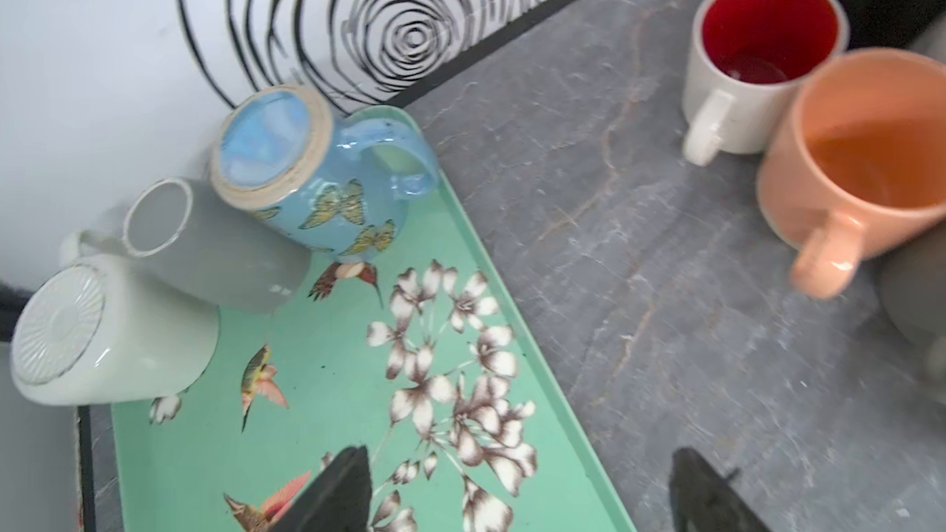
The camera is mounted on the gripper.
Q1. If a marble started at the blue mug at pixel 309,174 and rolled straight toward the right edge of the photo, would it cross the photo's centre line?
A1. yes

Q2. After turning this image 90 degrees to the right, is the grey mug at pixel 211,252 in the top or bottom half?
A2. top

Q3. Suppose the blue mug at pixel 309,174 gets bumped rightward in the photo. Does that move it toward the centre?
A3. yes

